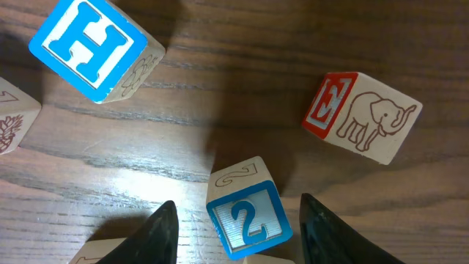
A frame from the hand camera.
Along where the gripper points, the separation between its tips and the block at <362, 114> is 0.6 inches.
The horizontal and vertical correction to target the block at <362, 114> is 2.0 inches right and 1.5 inches up.
